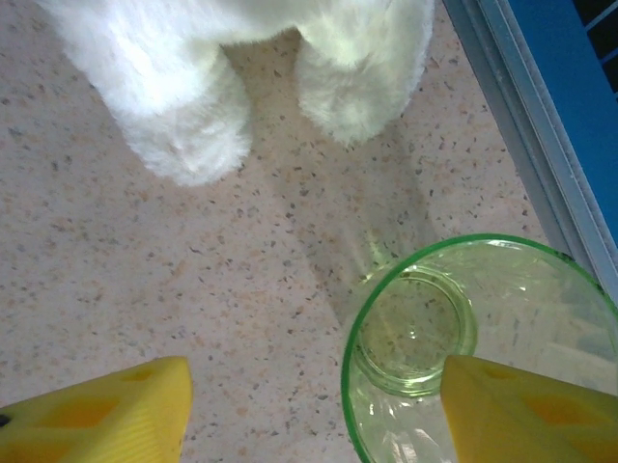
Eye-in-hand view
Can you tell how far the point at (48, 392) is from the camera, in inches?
It's about 6.6 in away.
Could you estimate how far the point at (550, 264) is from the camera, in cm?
Maybe 9.5 cm.
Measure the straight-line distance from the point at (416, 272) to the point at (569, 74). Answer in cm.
~13.1 cm
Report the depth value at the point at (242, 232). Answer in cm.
17.2 cm or so.
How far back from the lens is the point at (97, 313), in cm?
Around 16.9 cm.
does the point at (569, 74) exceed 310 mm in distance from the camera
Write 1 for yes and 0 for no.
0
